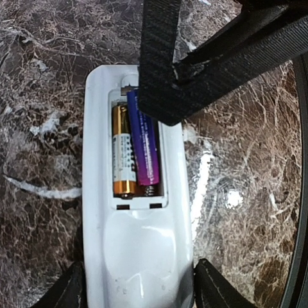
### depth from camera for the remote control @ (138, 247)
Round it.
In this image, the depth of the remote control @ (138, 247) is roughly 8 centimeters.

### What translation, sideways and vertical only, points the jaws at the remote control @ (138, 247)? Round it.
In its own frame, the gripper should go toward the remote control @ (138, 247) by 0 centimeters left and 2 centimeters up.

